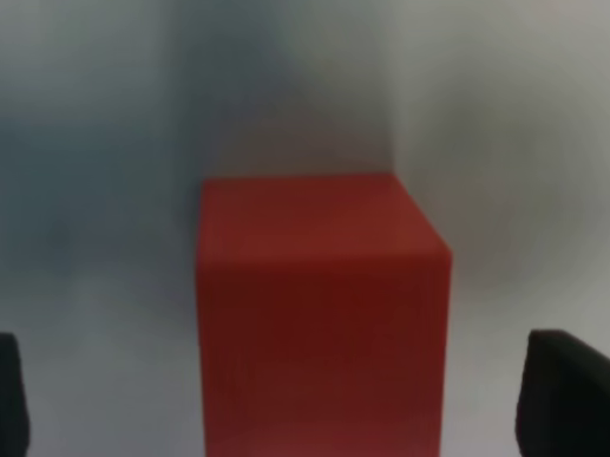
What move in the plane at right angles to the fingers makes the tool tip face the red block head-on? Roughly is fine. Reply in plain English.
Roughly 6 millimetres right and 11 millimetres up.
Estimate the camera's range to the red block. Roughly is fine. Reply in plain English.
118 millimetres, roughly.
